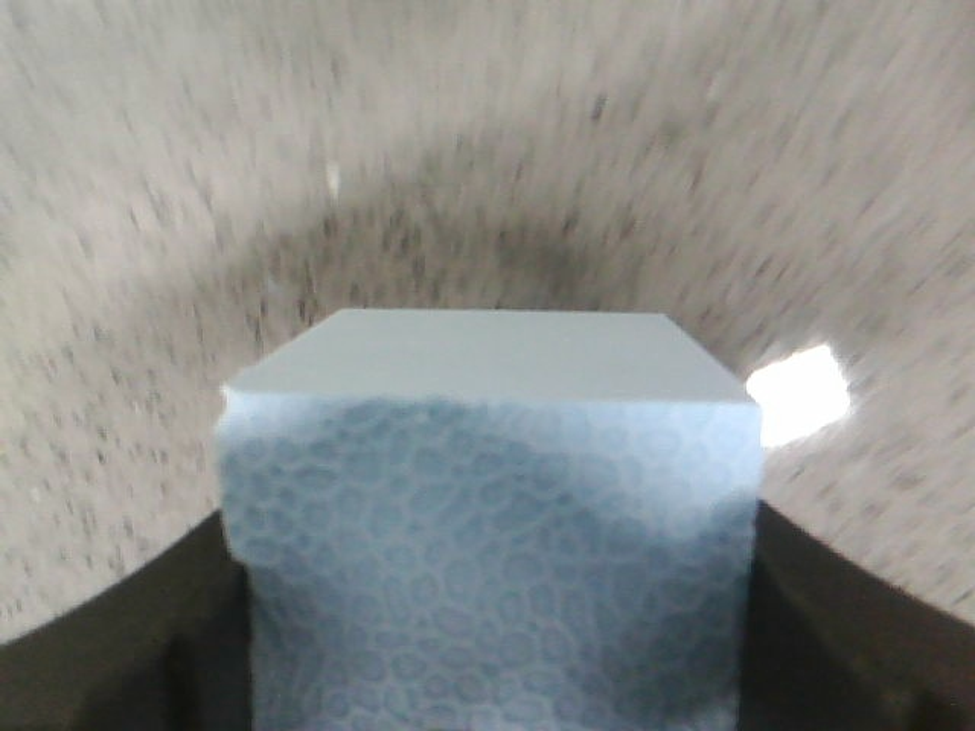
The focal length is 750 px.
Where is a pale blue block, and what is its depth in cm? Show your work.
Pixel: (489, 529)
Edge pixels: (226, 520), (751, 520)
Apparent size = 751 - 226 = 525 px
Real size ≈ 5.7 cm
Distance = focal length * real size / apparent size = 750 * 5.7 / 525 = 8.1 cm
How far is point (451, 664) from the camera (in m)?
0.084
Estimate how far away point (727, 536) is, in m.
0.082
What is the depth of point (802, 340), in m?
0.174
